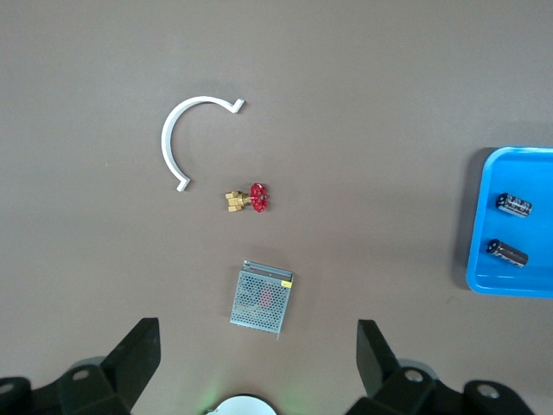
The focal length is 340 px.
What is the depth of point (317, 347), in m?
0.681
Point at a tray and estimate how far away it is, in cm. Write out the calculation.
Position in the image: (519, 172)
Endpoints: (509, 147), (509, 295)
Apparent span = 295 − 147 = 148 px
Actual span ≈ 26.4 cm
Depth = focal length × actual span ÷ apparent span = 340 × 26.4 ÷ 148 = 60.6 cm
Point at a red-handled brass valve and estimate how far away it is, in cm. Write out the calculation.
Position in the image: (257, 196)
Endpoints: (226, 197), (268, 197)
Apparent span = 268 − 226 = 42 px
Actual span ≈ 7.6 cm
Depth = focal length × actual span ÷ apparent span = 340 × 7.6 ÷ 42 = 61.5 cm
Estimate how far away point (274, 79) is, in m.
0.583
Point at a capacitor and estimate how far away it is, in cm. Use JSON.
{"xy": [496, 246], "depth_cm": 58.7}
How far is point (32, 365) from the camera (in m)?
0.739
